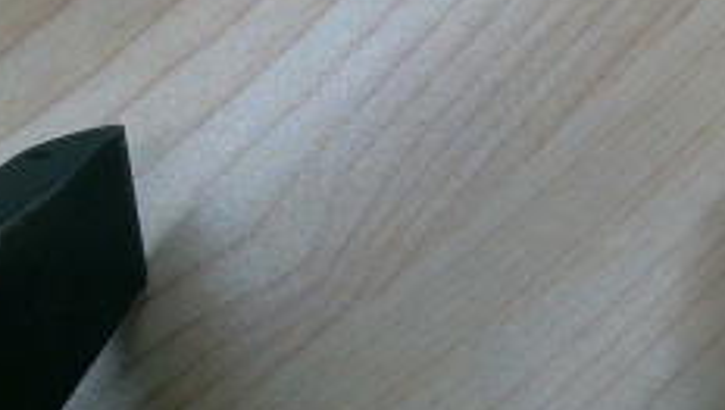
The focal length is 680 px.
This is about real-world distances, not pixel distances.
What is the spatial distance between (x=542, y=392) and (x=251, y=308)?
0.146 ft

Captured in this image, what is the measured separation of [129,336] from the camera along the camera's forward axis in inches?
4.13

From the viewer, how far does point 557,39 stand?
118 millimetres

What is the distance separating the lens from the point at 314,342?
0.338ft

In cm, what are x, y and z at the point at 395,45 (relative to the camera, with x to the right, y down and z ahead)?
(0.6, -2.9, 12.0)

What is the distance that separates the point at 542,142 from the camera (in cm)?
11.2

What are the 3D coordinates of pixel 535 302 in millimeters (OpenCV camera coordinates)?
(26, 15, 103)

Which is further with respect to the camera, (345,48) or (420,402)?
(345,48)

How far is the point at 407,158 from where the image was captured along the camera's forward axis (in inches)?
4.42

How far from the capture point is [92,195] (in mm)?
79

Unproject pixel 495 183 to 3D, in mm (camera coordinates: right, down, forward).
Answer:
(22, -4, 110)

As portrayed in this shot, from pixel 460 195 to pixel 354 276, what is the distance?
0.021 meters

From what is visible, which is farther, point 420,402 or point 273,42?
point 273,42

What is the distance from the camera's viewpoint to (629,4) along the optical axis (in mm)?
120

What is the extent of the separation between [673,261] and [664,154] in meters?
0.018

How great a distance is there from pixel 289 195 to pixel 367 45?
0.031m

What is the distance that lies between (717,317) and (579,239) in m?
0.023

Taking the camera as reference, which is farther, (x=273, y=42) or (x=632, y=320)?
(x=273, y=42)

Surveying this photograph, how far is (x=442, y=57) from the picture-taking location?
11.9 centimetres

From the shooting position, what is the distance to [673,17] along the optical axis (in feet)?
0.390

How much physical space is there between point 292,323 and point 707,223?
0.221 ft
